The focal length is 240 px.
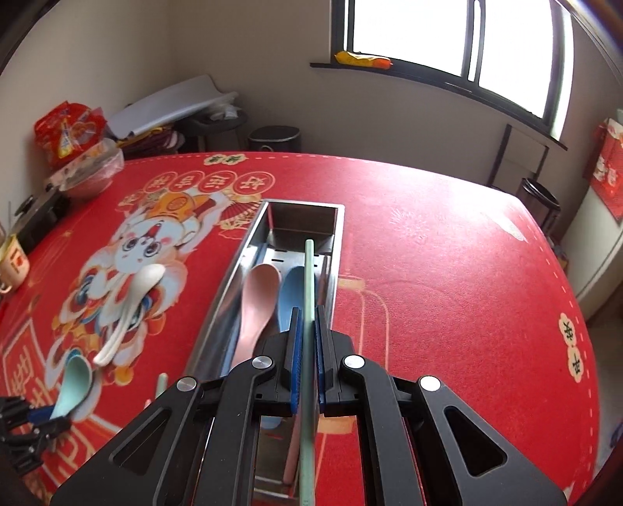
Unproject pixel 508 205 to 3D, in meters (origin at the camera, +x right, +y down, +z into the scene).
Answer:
(0.440, -0.117, 0.380)

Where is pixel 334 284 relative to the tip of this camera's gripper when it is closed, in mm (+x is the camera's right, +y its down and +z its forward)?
(21, -15, 66)

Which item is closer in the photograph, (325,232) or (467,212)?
(325,232)

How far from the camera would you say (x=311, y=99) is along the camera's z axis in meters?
0.95

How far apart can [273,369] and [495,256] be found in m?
0.35

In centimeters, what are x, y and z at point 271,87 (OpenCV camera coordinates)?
(-17.0, -82.1, 93.5)

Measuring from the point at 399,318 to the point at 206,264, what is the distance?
0.22 m

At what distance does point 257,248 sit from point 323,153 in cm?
103.6

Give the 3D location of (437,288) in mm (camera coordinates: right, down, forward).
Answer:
(146, 33, 240)

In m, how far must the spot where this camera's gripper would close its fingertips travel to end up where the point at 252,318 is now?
0.09

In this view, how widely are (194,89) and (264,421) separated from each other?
4.207 feet

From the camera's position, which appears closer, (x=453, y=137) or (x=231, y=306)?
(x=231, y=306)

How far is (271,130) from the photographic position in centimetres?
100.7

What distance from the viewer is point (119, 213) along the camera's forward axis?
34.5cm

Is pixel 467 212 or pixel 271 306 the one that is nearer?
pixel 271 306

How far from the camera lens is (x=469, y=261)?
26.8 centimetres

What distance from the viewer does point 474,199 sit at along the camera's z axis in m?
0.38

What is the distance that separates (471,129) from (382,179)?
0.97 metres

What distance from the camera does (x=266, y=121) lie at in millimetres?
1066

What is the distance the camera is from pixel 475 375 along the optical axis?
167mm

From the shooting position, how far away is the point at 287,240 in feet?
0.95

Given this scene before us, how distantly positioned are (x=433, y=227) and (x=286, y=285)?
0.24m

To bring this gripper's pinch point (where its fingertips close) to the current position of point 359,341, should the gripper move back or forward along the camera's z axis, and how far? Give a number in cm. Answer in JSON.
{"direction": "forward", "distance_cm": 7.3}

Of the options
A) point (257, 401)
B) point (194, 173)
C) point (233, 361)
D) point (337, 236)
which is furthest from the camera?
point (194, 173)

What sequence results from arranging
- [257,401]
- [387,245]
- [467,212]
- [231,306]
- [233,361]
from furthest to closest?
[467,212], [387,245], [231,306], [233,361], [257,401]

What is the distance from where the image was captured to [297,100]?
970 millimetres

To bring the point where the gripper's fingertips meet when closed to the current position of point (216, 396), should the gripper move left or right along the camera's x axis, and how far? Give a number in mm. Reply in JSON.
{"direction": "left", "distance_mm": 32}
